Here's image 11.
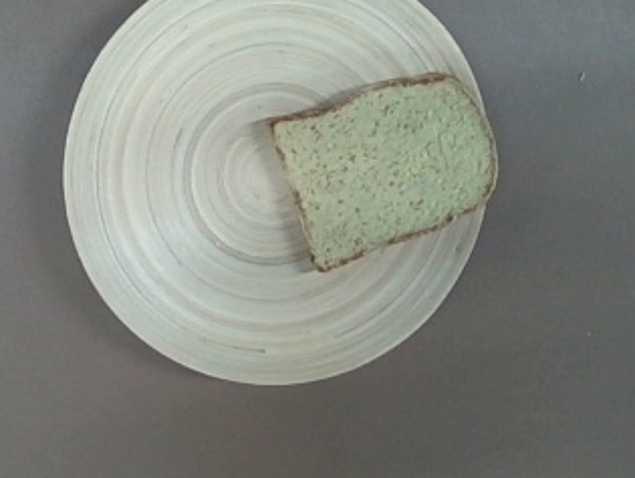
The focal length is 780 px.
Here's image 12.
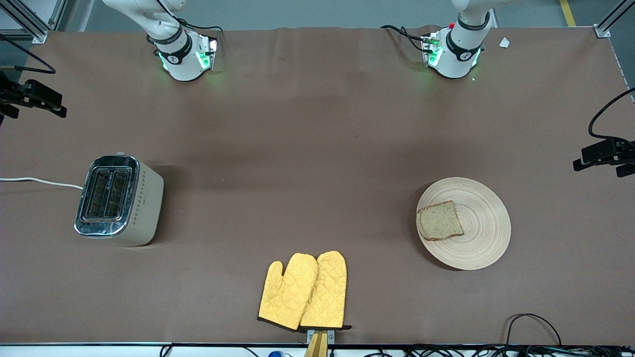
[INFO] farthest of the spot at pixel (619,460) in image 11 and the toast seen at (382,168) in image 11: The spot at pixel (619,460) in image 11.
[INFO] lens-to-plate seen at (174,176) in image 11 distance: 562 millimetres.
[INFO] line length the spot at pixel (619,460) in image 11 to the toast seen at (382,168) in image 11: 344 millimetres.
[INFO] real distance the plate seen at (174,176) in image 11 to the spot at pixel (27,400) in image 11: 206 millimetres.
